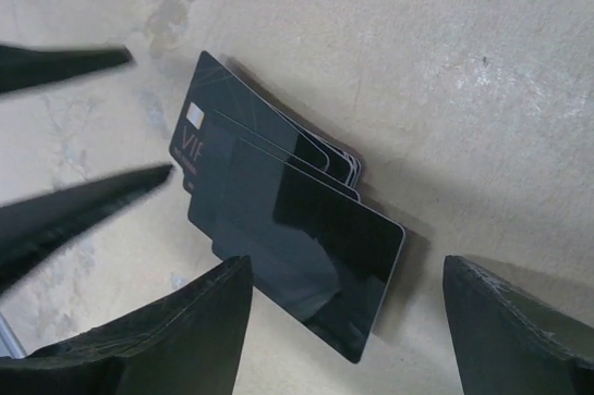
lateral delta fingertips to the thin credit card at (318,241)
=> 1 cm to the left, roughly.
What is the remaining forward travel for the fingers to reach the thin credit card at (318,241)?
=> 2 cm forward.
